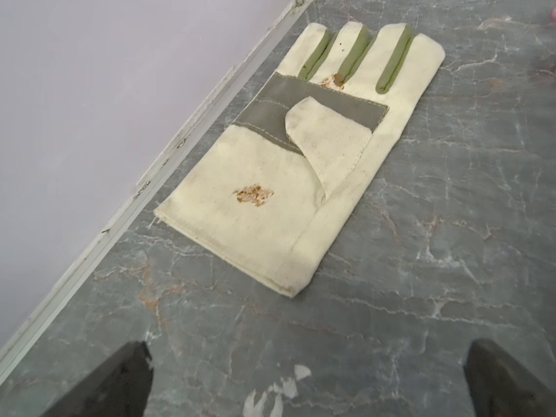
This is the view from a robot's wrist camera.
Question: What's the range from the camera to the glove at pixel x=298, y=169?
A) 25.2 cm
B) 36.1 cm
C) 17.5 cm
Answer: A

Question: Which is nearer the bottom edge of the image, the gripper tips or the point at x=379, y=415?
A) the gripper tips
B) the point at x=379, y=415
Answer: B

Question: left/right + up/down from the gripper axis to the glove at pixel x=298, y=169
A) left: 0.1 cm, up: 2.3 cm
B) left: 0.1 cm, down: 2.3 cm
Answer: B

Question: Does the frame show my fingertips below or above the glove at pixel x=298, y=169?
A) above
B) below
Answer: B

